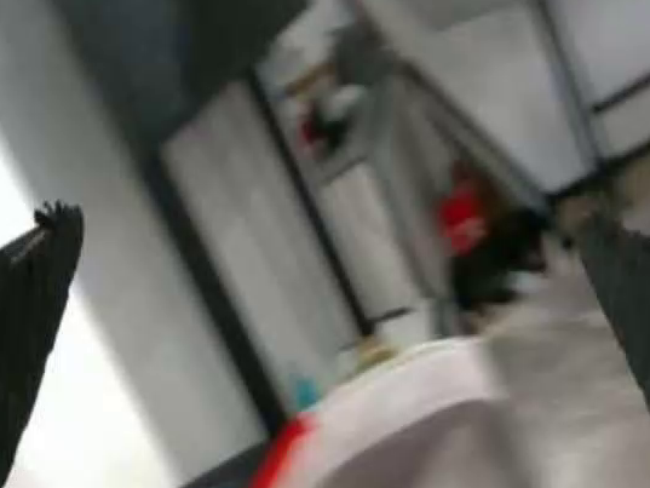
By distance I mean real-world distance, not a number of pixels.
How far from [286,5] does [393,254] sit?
0.857m

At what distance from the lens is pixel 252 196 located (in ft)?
4.051

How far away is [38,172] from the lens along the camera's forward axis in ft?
2.450

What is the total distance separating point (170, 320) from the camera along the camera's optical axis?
2.954 feet

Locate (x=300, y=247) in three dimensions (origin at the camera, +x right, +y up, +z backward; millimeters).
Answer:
(-57, -5, -1356)

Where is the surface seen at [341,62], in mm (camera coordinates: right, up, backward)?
(63, 534, -2305)

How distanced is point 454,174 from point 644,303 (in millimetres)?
2906

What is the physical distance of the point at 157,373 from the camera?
849mm

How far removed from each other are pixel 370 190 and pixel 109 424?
1222mm

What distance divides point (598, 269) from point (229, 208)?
1054 mm

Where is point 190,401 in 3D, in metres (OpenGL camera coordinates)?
(-0.206, -0.180, -0.893)

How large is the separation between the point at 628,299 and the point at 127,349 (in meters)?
0.779

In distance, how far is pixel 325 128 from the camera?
2070 mm

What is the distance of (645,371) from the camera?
10.4 cm

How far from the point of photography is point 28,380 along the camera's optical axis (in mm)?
95

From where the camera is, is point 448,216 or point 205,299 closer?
point 205,299

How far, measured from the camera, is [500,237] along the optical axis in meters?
2.566

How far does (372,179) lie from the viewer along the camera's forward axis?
1.907 m

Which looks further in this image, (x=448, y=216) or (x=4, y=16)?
(x=448, y=216)

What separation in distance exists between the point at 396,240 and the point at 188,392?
1186mm
